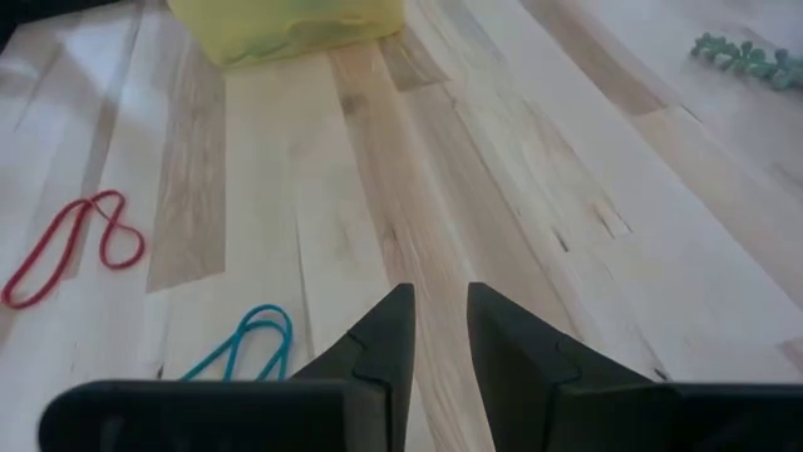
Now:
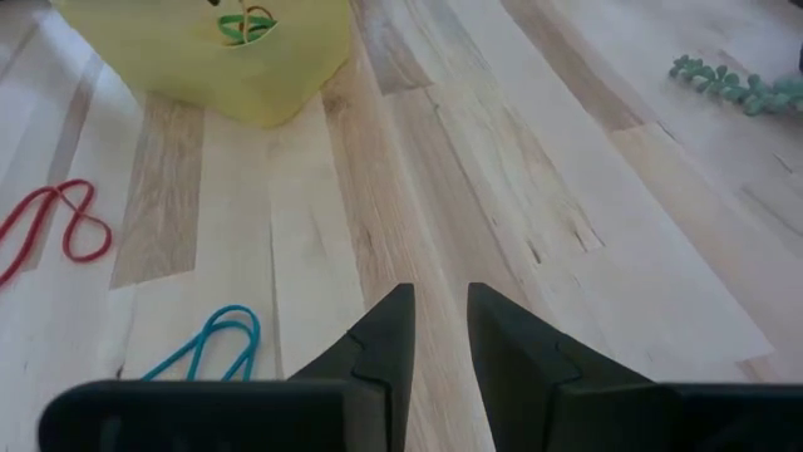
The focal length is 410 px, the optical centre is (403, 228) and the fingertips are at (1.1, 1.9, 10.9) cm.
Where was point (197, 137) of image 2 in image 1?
[219, 141]
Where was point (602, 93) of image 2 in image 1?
[622, 78]
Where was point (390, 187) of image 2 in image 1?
[412, 183]
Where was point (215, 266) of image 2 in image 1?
[245, 267]
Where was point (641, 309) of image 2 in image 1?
[674, 293]
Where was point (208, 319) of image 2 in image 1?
[242, 319]
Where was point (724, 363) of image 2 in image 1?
[765, 345]
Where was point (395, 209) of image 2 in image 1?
[418, 203]
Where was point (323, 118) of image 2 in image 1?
[341, 120]
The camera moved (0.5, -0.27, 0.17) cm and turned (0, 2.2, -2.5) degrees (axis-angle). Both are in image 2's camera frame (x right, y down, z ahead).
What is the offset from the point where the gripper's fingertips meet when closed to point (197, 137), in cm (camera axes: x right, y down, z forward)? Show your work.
Match in image 1: (219, 141)
Lens distortion: small
With the camera's turn undone = (219, 141) rotated by (0, -2.2, 2.5) degrees = (204, 131)
Parallax in x = 204 - 197 = 7 px, too small to triangulate
Depth ≈ 28.8 cm
Right of the camera ≈ -14.6 cm
Down from the camera ≈ -6.5 cm
Offset = (right, down, depth) - fingertips = (-14.6, -6.5, 28.8) - (1.1, 1.9, 10.9) = (-15.7, -8.4, 17.9) cm
Between the fingers? no
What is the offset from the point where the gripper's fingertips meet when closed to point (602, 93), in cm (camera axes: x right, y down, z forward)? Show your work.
Match in image 1: (622, 78)
Lens distortion: small
With the camera's turn undone = (622, 78) rotated by (0, -2.2, 2.5) degrees = (608, 90)
Parallax in x = 608 - 602 = 6 px, too small to triangulate
Depth ≈ 29.0 cm
Right of the camera = (x - centre x) × depth / focal length = (602 - 403) × 29.0 / 410 = 14.1 cm
Down from the camera = (y - centre y) × depth / focal length = (93 - 228) × 29.0 / 410 = -9.5 cm
Offset = (right, down, depth) - fingertips = (14.1, -9.5, 29.0) - (1.1, 1.9, 10.9) = (13.0, -11.4, 18.1) cm
Between the fingers? no
